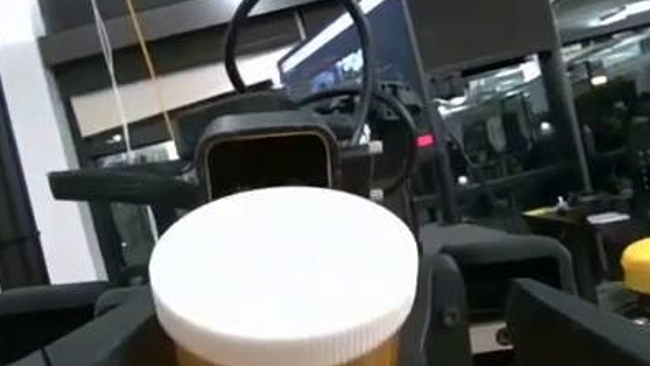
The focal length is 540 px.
claw alignment to the cap seen at x=285, y=284 (cm)	left 1.3, then up 1.7
